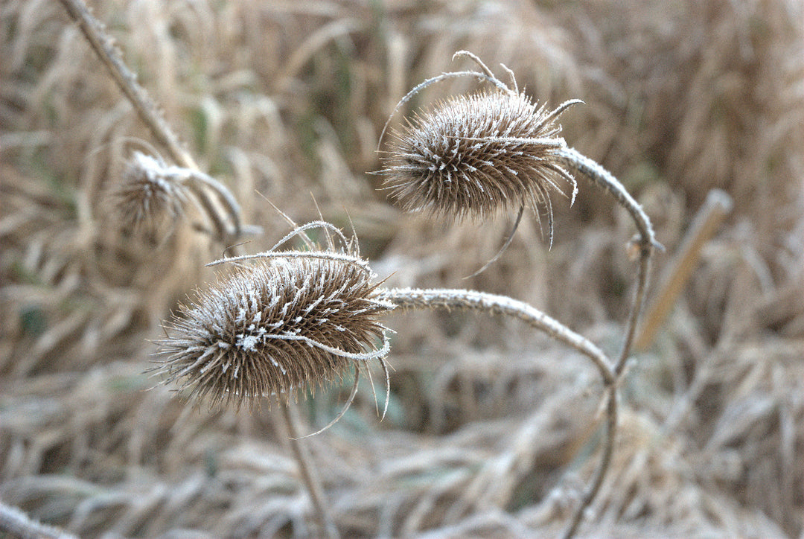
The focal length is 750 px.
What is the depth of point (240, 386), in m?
0.17
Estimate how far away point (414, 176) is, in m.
0.18
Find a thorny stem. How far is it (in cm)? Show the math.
Location: (502, 309)
Opposite edges: (381, 291), (610, 360)
Apparent size = √((610 - 381)² + (360 - 291)²) = 239 px
Real size ≈ 6.2 cm
Distance = focal length · real size / apparent size = 750 · 6.2 / 239 = 19.5 cm
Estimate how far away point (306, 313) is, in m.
0.17
